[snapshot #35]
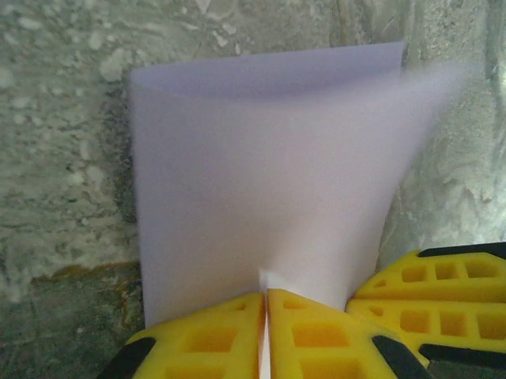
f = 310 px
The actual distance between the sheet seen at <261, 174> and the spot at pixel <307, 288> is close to 5.1 centimetres.
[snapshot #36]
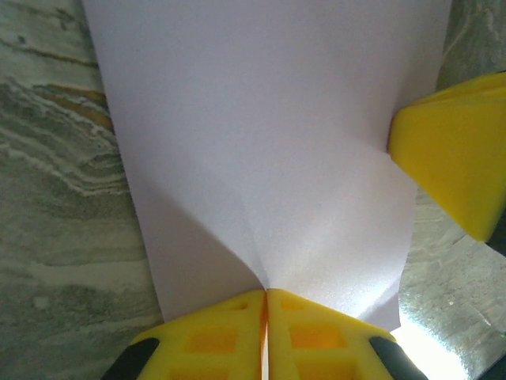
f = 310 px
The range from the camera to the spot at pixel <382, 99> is 8.9 centimetres.
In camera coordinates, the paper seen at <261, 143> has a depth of 7.2 centimetres.
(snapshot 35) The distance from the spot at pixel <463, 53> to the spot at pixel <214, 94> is 12.5 centimetres.
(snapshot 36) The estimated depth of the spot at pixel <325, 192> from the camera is 9.0 centimetres.
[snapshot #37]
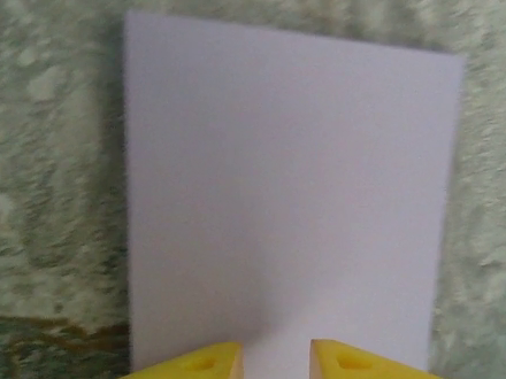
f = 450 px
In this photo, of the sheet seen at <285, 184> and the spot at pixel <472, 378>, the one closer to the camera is the sheet seen at <285, 184>.
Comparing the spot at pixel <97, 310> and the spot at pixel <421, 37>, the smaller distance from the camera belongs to the spot at pixel <97, 310>.
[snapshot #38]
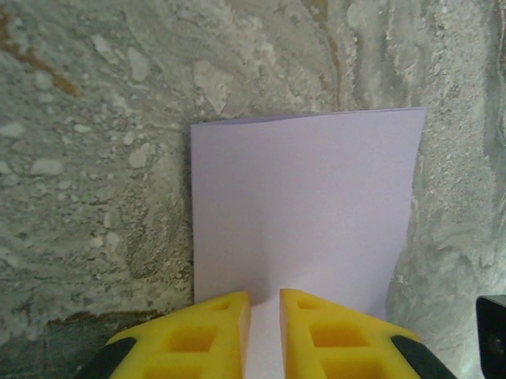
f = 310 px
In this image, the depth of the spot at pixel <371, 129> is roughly 10.1 centimetres.
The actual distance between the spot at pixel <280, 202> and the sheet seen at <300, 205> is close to 0.8 centimetres.
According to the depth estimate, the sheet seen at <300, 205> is 9.2 centimetres from the camera.
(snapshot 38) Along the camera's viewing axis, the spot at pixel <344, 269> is 11.7 centimetres out.
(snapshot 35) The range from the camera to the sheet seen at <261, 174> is 7.5 centimetres.
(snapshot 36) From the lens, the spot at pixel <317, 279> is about 10.3 centimetres away.
